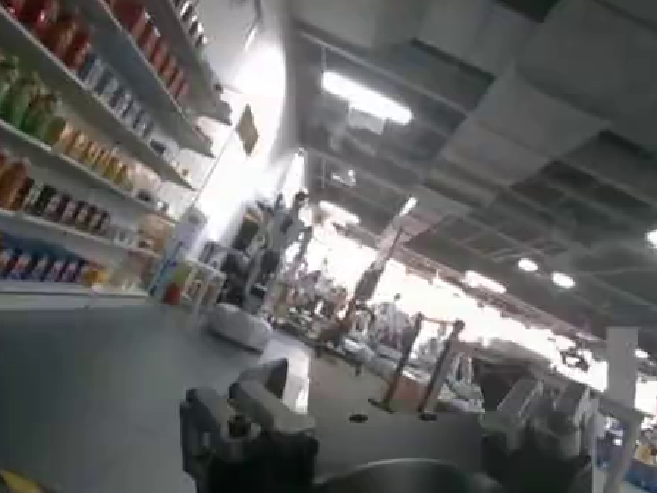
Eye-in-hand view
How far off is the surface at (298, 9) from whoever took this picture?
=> Looks like 544.5 centimeters.
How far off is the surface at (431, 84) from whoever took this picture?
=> Looks like 560.0 centimeters.
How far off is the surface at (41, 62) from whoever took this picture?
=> Looks like 188.8 centimeters.
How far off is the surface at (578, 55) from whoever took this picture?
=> Looks like 354.4 centimeters.
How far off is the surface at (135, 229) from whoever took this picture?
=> Looks like 407.4 centimeters.
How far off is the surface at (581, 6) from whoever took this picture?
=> Looks like 313.7 centimeters.
